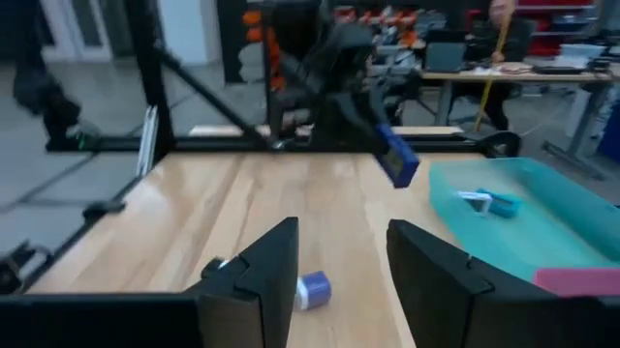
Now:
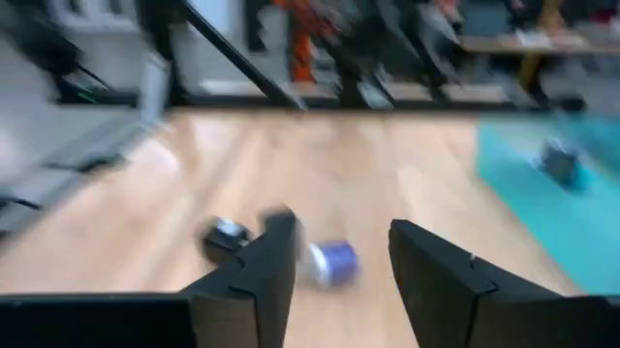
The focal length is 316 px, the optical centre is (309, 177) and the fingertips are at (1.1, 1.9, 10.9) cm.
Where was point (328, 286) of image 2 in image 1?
[306, 307]
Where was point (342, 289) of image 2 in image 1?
[318, 310]
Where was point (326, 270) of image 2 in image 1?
[305, 295]
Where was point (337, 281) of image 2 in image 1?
[314, 304]
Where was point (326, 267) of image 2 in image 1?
[305, 292]
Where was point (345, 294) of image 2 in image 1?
[321, 314]
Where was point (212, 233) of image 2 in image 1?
[207, 270]
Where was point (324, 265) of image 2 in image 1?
[303, 291]
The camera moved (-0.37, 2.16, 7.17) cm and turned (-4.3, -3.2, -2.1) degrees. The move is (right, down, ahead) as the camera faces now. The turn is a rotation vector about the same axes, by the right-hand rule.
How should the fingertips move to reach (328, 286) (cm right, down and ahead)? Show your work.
Match in image 1: (306, 307)
Lens distortion: small
With the camera's turn undone = (306, 307) rotated by (4.3, 3.2, 2.1) degrees = (319, 280)
Disparity in x = 319 - 328 = -9 px, too small to triangulate
Estimated depth ~ 26.7 cm
Right of the camera = (x - centre x) * depth / focal length = (328 - 309) * 26.7 / 316 = 1.6 cm
Down from the camera = (y - centre y) * depth / focal length = (286 - 177) * 26.7 / 316 = 9.2 cm
From the fingertips = (right, down, depth) - fingertips = (1.6, 9.2, 26.7) - (1.1, 1.9, 10.9) = (0.5, 7.3, 15.8) cm
Between the fingers? no
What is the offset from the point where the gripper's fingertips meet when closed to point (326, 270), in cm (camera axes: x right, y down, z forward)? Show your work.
Match in image 1: (305, 295)
Lens distortion: small
With the camera's turn undone = (305, 295) rotated by (4.3, 3.2, 2.1) degrees = (319, 269)
Disparity in x = 319 - 326 = -7 px, too small to triangulate
Estimated depth ~ 26.1 cm
Right of the camera = (x - centre x) * depth / focal length = (326 - 309) * 26.1 / 316 = 1.4 cm
Down from the camera = (y - centre y) * depth / focal length = (270 - 177) * 26.1 / 316 = 7.7 cm
From the fingertips = (right, down, depth) - fingertips = (1.4, 7.7, 26.1) - (1.1, 1.9, 10.9) = (0.3, 5.8, 15.2) cm
Between the fingers? no
